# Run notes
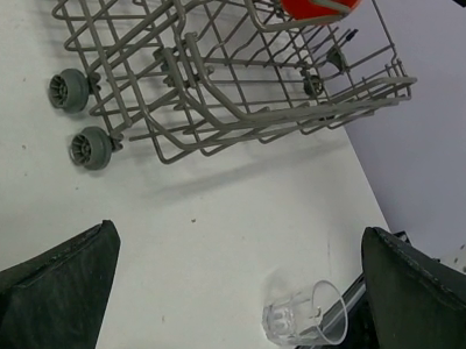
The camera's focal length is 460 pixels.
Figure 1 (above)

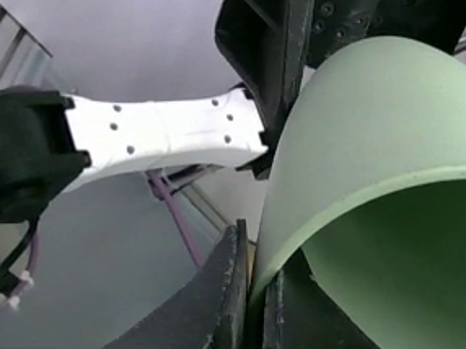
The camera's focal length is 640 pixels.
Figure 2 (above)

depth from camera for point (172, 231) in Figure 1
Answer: about 0.431m
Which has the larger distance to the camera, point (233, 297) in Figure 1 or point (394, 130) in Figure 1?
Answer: point (394, 130) in Figure 1
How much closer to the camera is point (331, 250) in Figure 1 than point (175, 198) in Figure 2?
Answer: 0.252m
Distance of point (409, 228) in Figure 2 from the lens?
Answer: about 0.186m
